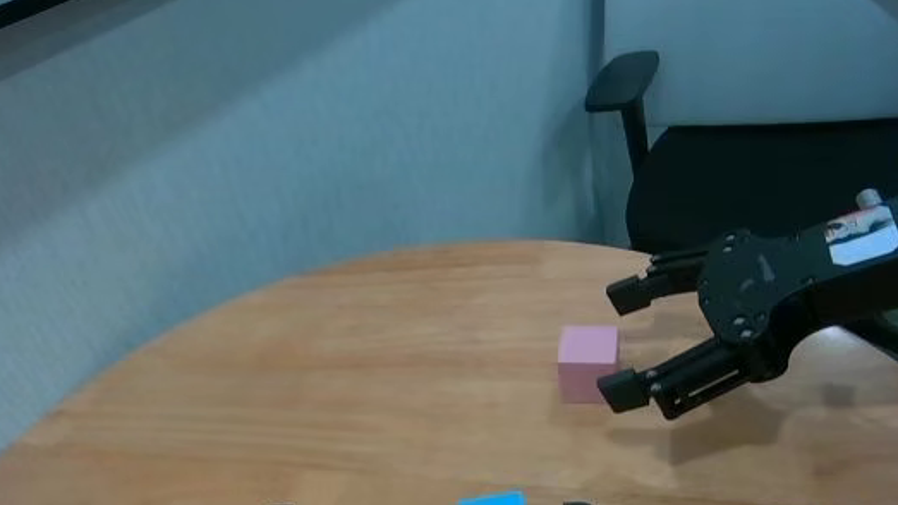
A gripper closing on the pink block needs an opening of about 1 inch.
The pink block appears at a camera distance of 14 inches.
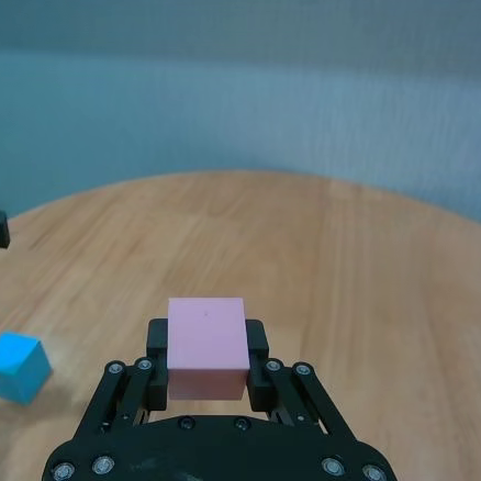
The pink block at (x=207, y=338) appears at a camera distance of 6 inches.
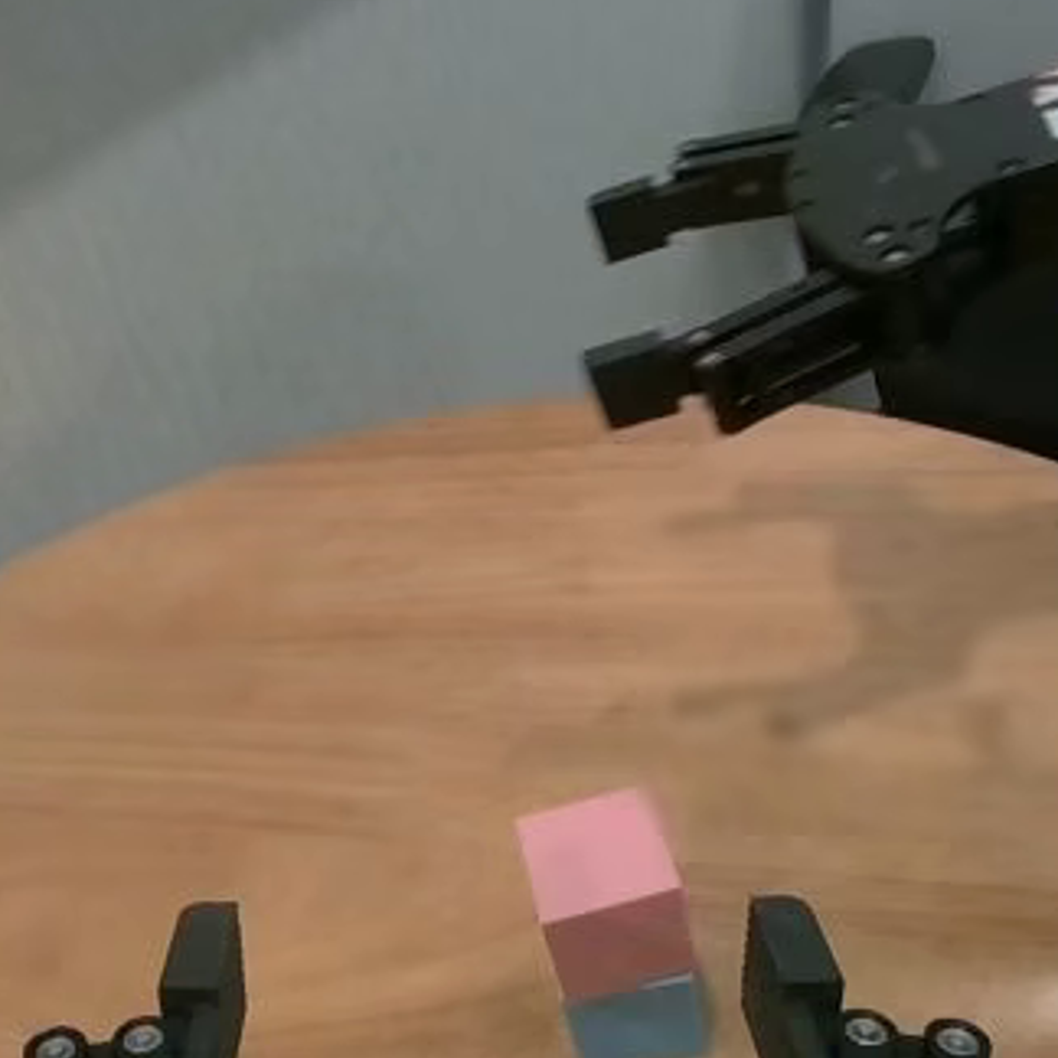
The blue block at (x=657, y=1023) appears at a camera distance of 11 inches.
